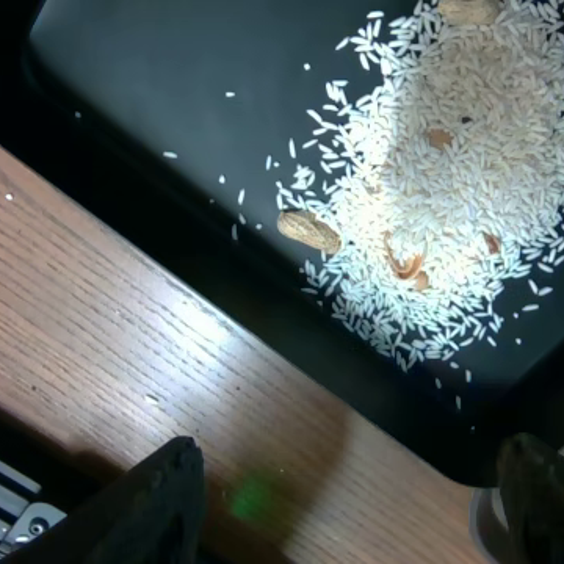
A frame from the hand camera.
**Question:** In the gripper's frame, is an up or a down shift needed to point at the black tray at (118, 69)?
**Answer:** Up

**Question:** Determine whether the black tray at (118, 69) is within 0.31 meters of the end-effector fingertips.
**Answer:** Yes

